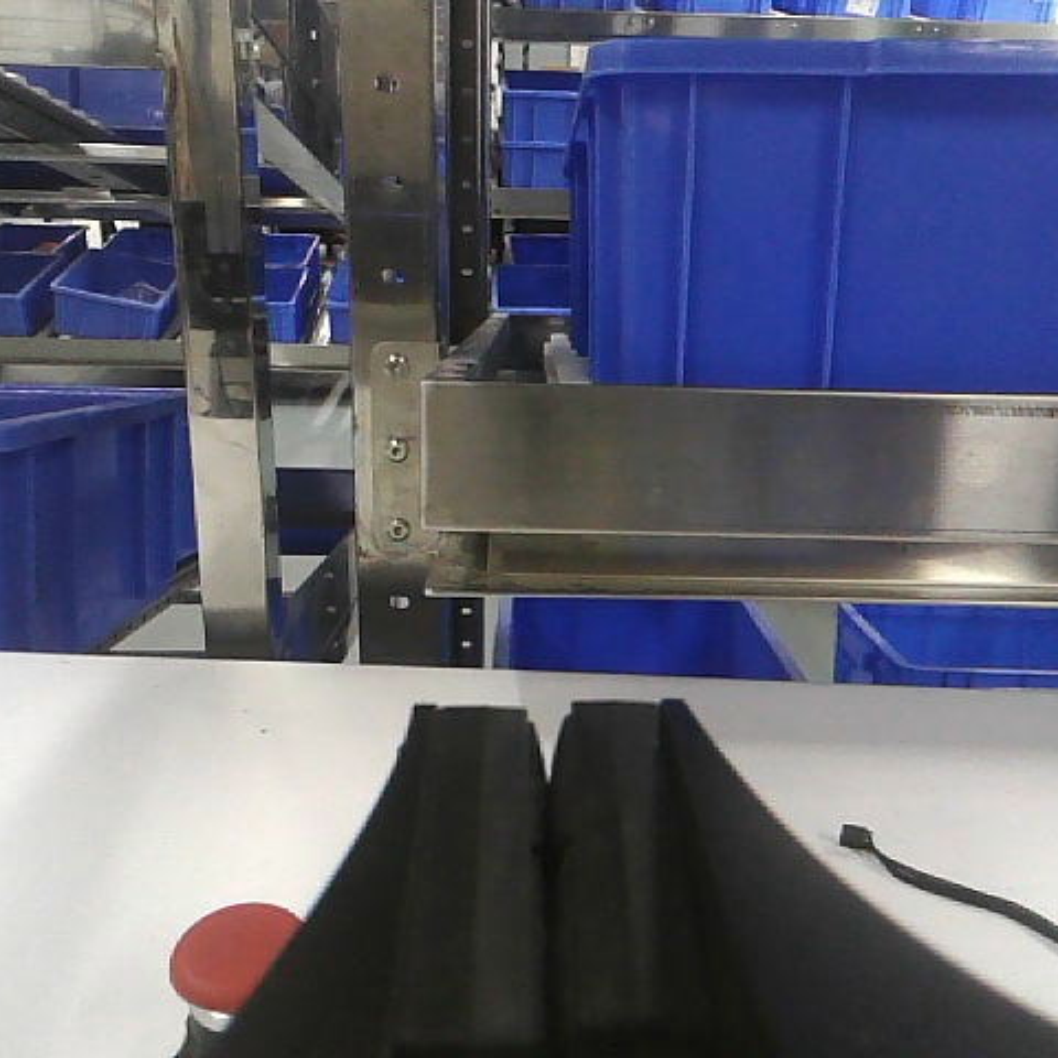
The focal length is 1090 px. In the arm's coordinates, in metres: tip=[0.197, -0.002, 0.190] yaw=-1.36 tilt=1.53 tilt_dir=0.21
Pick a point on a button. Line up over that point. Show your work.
Button: at (234, 959)
Spot straight below the gripper: (541, 764)
Gap right in the picture ≈ -0.071 m
Gap up in the picture ≈ 0.125 m, ignoring height (the point only appears below the landing spot because of the viewpoint)
Picture right, in the arm's axes = (cos(yaw), sin(yaw)) = (cos(-1.36), sin(-1.36)) = (0.209, -0.978)
Picture up, in the arm's axes = (-sin(yaw), cos(yaw)) = (0.978, 0.209)
Move = gap right · picture right + gap up · picture up = -0.071 · (0.209, -0.978) + 0.125 · (0.978, 0.209) = (0.107, 0.096) m
New position = tip + move = (0.197, -0.002) + (0.107, 0.096) = (0.304, 0.094) m
Distance to move = √(0.107² + 0.096²) = 0.144 m
Lined up before moving (within 0.02 m)? 0.144 ≥ 0.02, so no
